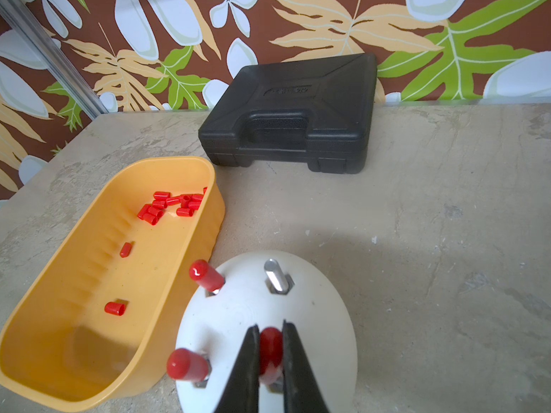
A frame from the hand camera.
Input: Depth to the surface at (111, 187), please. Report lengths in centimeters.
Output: about 31.2 cm
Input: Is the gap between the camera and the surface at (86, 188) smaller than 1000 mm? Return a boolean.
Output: true
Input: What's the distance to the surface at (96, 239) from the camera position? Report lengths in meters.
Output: about 0.295 m
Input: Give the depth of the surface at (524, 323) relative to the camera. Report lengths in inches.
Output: about 7.6 in
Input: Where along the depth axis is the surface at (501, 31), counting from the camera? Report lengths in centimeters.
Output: about 31.0 cm
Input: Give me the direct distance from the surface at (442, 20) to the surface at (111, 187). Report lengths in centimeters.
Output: about 48.3 cm
